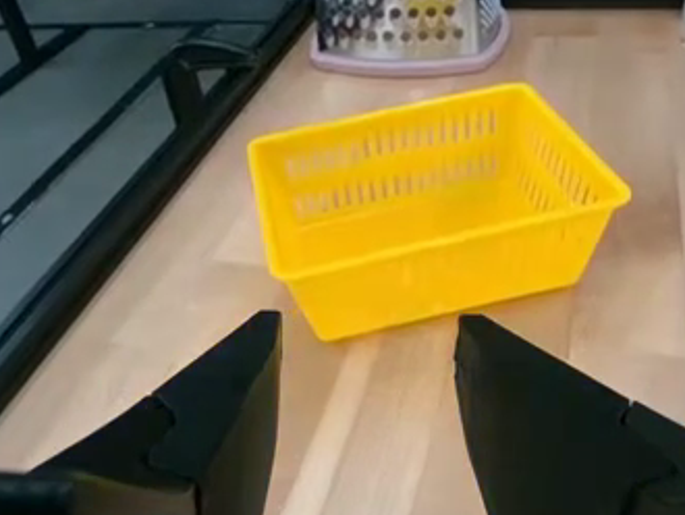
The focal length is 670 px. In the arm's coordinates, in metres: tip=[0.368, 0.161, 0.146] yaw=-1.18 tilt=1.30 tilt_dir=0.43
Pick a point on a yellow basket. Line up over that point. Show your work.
Yellow basket: pixel (436, 200)
Spot straight below the gripper: below the picture
Offset right in the picture ≈ 0.045 m
Offset up in the picture ≈ 0.236 m
Picture right, in the arm's axes = (cos(yaw), sin(yaw)) = (cos(-1.18), sin(-1.18)) = (0.381, -0.925)
Picture up, in the arm's axes = (-sin(yaw), cos(yaw)) = (0.925, 0.381)
Move = offset right · picture right + offset up · picture up = 0.045 · (0.381, -0.925) + 0.236 · (0.925, 0.381) = (0.235, 0.048) m
New position = tip + move = (0.368, 0.161) + (0.235, 0.048) = (0.603, 0.209) m
Length of the move = √(0.235² + 0.048²) = 0.240 m
Lined up before moving (within 0.02 m)? 0.240 ≥ 0.02, so no
